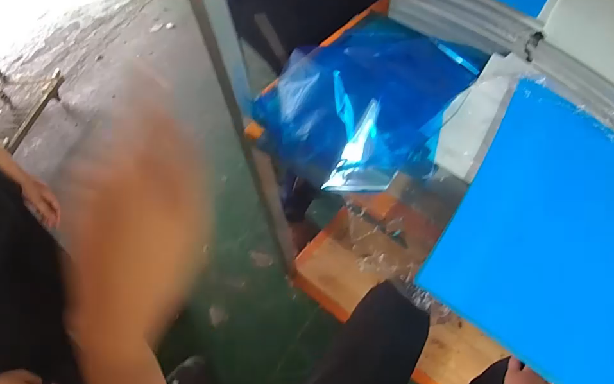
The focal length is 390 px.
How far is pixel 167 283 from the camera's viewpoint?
19.5cm

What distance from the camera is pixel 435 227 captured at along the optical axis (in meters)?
0.428

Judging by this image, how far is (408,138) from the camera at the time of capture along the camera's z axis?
45.6 centimetres

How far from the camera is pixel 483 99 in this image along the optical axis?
460 mm

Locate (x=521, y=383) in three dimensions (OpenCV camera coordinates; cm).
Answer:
(34.5, 27.2, 48.8)

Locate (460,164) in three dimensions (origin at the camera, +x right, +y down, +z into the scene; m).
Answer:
(0.172, -0.034, 0.418)

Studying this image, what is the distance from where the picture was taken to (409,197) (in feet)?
1.524

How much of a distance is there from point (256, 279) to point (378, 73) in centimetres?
83.0

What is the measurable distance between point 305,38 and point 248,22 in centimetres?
12.8

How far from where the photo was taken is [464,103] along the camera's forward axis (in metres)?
0.459

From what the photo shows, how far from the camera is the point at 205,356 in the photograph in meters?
1.031

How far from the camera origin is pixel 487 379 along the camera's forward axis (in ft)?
1.880

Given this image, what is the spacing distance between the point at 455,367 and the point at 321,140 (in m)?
0.704

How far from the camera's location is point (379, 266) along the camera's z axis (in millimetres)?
444

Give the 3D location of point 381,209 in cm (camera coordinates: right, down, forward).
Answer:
(8.8, 1.9, 46.2)
